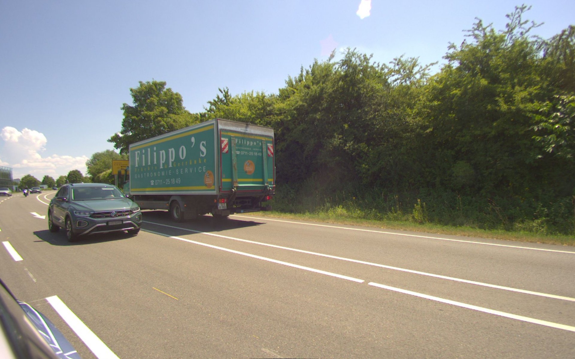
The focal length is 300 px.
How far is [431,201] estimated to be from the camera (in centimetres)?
1240

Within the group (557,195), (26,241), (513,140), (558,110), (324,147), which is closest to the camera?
(26,241)

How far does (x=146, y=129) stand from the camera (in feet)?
116

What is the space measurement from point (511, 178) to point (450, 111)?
3629mm

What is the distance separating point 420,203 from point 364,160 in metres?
5.31

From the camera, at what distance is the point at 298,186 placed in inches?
417

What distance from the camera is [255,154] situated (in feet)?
29.9

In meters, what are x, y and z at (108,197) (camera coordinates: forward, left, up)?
(10.57, 6.18, -0.67)

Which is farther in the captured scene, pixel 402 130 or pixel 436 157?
pixel 402 130

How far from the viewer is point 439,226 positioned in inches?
384

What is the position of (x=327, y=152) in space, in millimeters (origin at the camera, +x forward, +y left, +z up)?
(15687, -2350, 1344)

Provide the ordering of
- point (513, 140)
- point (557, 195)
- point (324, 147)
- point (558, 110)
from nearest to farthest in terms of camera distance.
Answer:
point (557, 195)
point (558, 110)
point (513, 140)
point (324, 147)

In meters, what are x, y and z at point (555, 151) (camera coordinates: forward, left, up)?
(10.30, -9.38, 0.90)

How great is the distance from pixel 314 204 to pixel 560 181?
954 centimetres

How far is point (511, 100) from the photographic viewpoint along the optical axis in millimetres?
11387

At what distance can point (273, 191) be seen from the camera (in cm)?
976

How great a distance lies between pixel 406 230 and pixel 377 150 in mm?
6218

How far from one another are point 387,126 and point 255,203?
9.22m

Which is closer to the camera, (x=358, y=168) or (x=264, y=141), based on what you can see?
(x=264, y=141)

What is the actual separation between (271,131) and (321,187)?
8.01m

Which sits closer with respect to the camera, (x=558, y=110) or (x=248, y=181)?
(x=248, y=181)

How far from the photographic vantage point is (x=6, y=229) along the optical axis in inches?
443

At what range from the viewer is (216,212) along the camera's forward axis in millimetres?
11049
